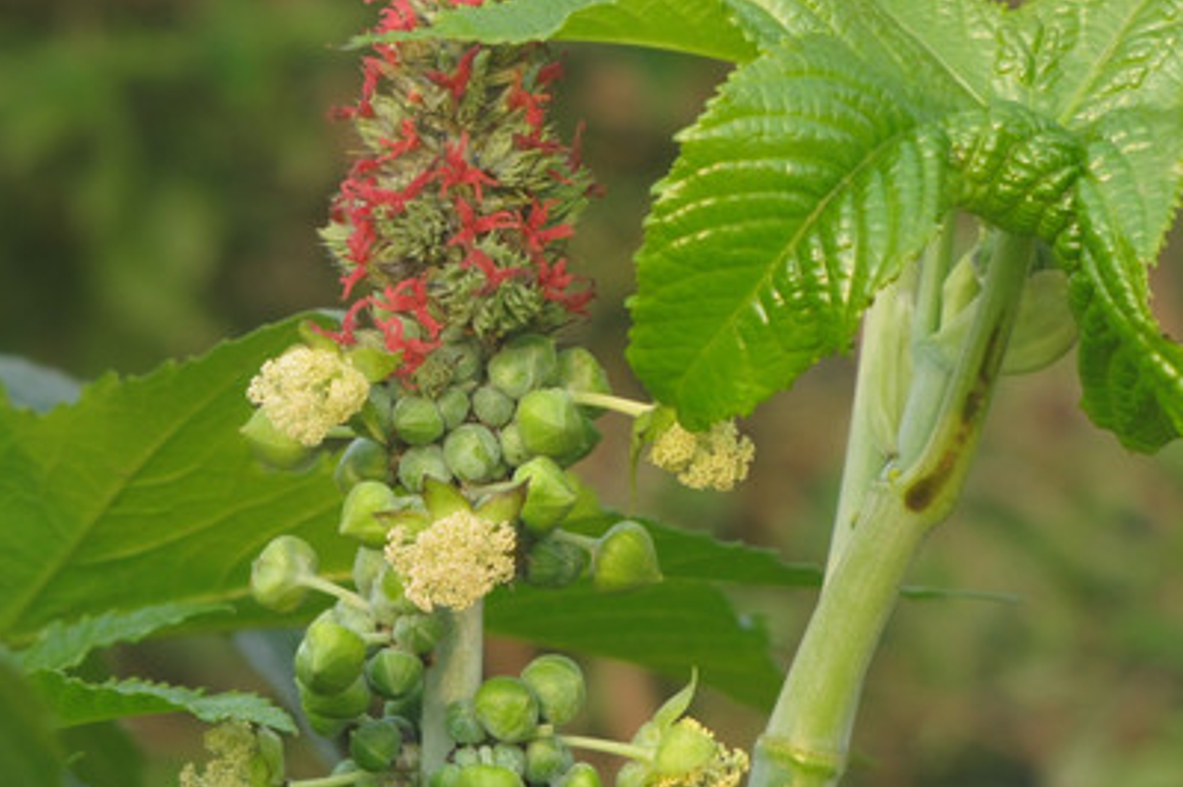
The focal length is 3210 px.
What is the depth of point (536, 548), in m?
0.435
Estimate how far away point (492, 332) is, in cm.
44.1
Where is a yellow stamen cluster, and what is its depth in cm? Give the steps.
Pixel: (453, 560)
Endpoints: (394, 569), (516, 548)
Size in the image = sqrt((516 - 394)^2 + (569 - 548)^2) = 124 px
Real size: about 1.6 cm
Distance = focal length * real size / size in the image = 3210 * 1.6 / 124 = 41.4 cm
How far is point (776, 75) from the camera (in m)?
0.433
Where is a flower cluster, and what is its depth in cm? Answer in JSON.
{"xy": [453, 170], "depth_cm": 43.6}
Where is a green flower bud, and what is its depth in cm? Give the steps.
Pixel: (282, 572)
Endpoints: (267, 608), (297, 536)
Size in the image = sqrt((297 - 267)^2 + (608 - 536)^2) = 78 px
Real size: about 1.1 cm
Distance = focal length * real size / size in the image = 3210 * 1.1 / 78 = 45.3 cm
